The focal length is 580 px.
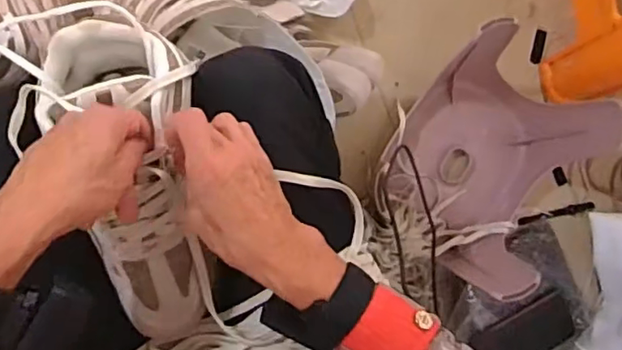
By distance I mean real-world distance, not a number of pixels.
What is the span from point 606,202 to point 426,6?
1.475 feet

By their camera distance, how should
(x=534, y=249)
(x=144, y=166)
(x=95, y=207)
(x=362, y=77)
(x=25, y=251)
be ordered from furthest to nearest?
1. (x=534, y=249)
2. (x=362, y=77)
3. (x=144, y=166)
4. (x=95, y=207)
5. (x=25, y=251)

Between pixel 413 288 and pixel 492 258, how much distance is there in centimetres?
13.7

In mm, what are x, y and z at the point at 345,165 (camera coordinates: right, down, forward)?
(54, -15, 929)

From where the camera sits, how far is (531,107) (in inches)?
36.07

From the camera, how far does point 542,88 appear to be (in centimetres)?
97.5

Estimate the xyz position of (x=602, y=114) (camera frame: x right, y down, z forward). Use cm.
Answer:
(40.1, -8.3, 80.3)

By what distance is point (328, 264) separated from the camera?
39.2 cm

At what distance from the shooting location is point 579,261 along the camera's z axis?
956 millimetres

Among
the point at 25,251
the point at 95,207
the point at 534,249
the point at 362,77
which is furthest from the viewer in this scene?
the point at 534,249

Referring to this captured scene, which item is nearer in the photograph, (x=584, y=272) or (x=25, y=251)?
(x=25, y=251)

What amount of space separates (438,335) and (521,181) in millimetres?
619

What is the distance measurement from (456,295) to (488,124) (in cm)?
29.6

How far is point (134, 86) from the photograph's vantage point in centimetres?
42.9

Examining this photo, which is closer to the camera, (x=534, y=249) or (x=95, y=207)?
(x=95, y=207)

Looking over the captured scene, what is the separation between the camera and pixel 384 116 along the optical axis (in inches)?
36.64

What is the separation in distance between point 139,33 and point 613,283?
2.711ft

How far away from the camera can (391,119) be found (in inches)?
36.57

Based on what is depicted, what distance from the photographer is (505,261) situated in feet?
2.675

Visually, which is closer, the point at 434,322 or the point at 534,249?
the point at 434,322

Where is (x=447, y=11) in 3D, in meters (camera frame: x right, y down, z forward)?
(0.225, -0.270, 0.961)

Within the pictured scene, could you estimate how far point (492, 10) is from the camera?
0.973 m

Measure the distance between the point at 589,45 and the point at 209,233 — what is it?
2.377 ft
